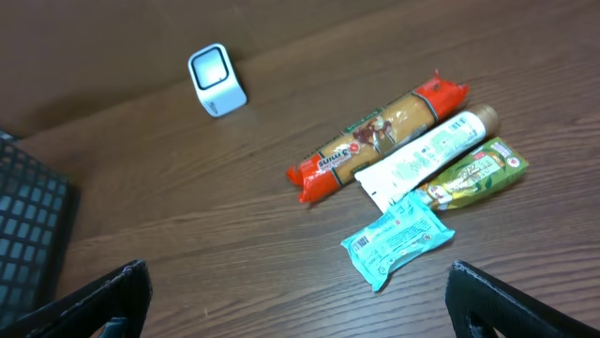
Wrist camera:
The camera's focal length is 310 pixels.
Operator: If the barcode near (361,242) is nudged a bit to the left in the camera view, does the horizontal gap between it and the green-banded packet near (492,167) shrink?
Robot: no
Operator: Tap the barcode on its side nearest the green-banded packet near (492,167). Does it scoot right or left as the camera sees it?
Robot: left
